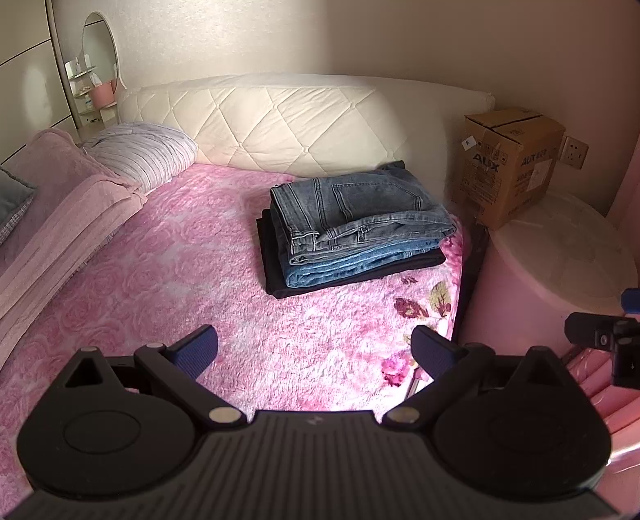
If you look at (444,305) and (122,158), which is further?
(122,158)

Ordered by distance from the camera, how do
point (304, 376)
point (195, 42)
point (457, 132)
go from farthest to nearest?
point (195, 42) → point (457, 132) → point (304, 376)

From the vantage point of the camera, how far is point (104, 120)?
1.076 metres

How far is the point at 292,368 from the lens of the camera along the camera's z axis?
455mm

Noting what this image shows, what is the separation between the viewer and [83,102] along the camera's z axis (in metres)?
1.075

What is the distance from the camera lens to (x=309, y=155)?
0.745 m

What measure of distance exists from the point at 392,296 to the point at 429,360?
42.3 centimetres

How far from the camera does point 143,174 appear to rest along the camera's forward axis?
28.47 inches

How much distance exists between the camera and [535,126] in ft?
1.667

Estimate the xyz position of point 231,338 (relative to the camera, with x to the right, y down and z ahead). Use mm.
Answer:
(-150, 134, 493)

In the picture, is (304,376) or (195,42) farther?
(195,42)

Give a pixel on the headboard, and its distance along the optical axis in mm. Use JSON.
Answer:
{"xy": [296, 119], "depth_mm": 718}

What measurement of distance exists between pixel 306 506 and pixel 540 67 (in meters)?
0.928

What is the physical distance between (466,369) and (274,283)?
479 mm

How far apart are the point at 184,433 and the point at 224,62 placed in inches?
43.15

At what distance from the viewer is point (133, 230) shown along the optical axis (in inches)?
27.93

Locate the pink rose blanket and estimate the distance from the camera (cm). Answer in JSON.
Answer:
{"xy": [178, 279], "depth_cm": 58.7}

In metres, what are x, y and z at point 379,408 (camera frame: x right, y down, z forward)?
(0.087, 0.216, 0.403)

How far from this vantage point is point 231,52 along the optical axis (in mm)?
811
